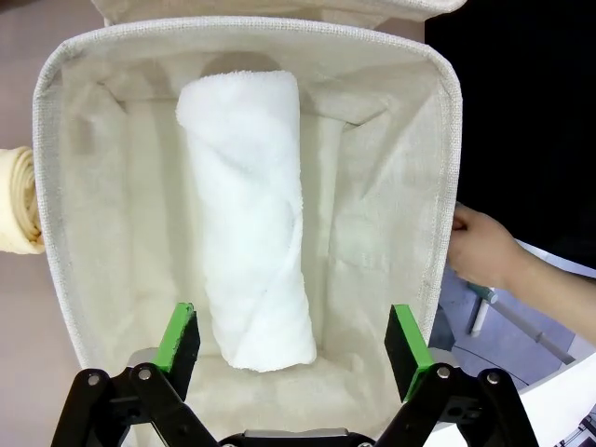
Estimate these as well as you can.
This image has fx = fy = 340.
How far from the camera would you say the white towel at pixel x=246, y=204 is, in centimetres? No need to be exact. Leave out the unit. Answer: 19
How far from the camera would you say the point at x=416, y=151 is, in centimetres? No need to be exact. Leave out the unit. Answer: 20
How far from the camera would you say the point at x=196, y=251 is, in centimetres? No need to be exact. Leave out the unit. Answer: 27
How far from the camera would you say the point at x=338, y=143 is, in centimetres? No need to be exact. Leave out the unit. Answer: 27
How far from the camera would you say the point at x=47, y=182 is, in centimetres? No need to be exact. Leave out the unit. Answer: 13
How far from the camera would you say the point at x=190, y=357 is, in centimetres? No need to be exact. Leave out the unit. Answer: 12
